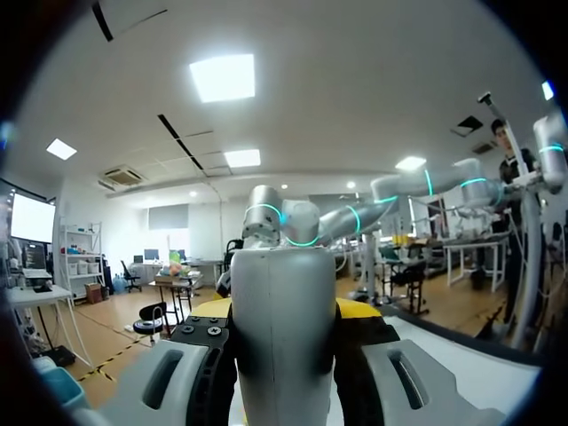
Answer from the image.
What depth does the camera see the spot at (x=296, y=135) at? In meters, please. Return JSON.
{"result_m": 2.6}
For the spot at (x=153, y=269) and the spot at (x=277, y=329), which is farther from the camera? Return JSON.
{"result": "spot at (x=153, y=269)"}
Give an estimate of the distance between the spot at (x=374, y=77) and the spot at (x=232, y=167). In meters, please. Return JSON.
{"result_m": 2.9}
